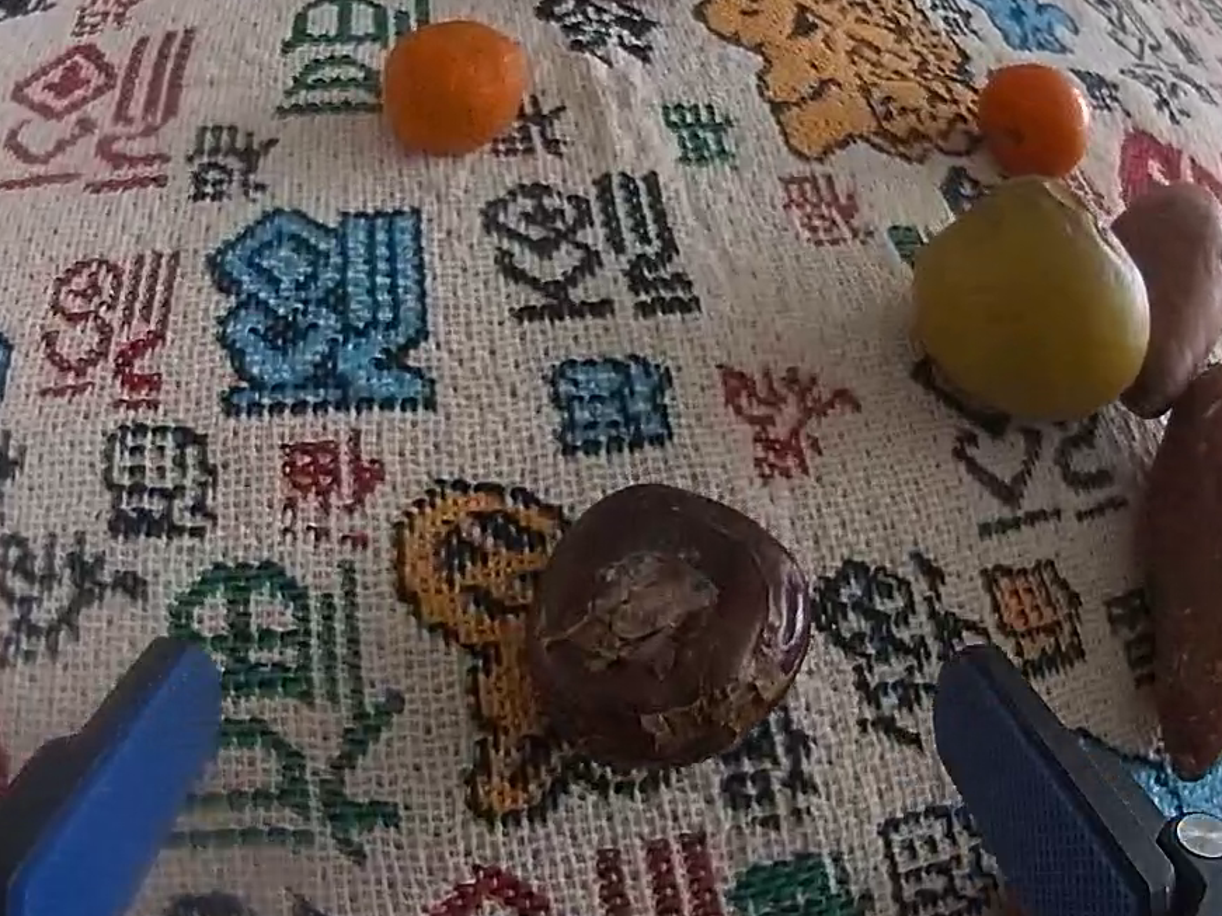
Suppose the camera were aimed squarely at the green-yellow round fruit at 1027,303. Which way, right or left, should it pan to center the wrinkled dark fruit at 671,623?
left
Which direction, right or left, would the green-yellow round fruit at 1027,303 need to go to end up on the other side of the wrinkled dark fruit at 671,623 as seen by the camera?
left
